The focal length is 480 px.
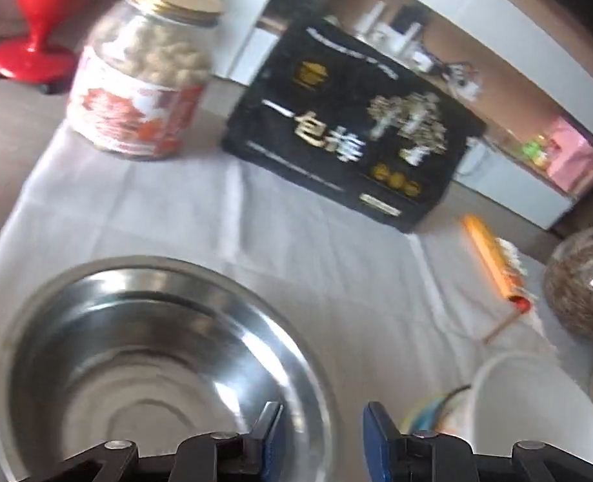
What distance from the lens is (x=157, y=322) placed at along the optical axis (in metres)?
0.259

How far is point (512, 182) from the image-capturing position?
2.043 metres

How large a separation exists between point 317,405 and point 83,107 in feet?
1.036

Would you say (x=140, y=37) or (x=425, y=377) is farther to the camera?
(x=425, y=377)

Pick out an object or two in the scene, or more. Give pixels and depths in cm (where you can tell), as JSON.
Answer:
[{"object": "peanut jar", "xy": [141, 78], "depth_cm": 36.4}, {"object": "orange packet", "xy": [496, 265], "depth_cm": 60.9}, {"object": "black printed box", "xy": [348, 130], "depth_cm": 48.7}, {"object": "white bowl", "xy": [535, 420]}, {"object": "steel bowl", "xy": [154, 381], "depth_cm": 25.6}]

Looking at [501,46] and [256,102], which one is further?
[501,46]

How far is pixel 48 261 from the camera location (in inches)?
11.68

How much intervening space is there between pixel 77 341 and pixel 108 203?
161 mm

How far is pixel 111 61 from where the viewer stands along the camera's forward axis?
0.359 metres

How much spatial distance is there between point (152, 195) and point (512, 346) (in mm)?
417

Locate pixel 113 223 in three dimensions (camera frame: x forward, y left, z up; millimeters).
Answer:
(350, 140, 16)

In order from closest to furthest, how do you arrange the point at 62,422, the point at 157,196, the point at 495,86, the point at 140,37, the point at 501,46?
the point at 62,422, the point at 140,37, the point at 157,196, the point at 501,46, the point at 495,86

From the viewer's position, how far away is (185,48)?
37.9 cm

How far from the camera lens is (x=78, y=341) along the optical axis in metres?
0.227

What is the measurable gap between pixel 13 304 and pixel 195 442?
0.230m

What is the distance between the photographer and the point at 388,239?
1.762ft

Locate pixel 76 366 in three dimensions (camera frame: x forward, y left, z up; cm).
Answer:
(22.8, 11.6, -6.3)

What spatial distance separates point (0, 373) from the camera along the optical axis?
17.2 centimetres
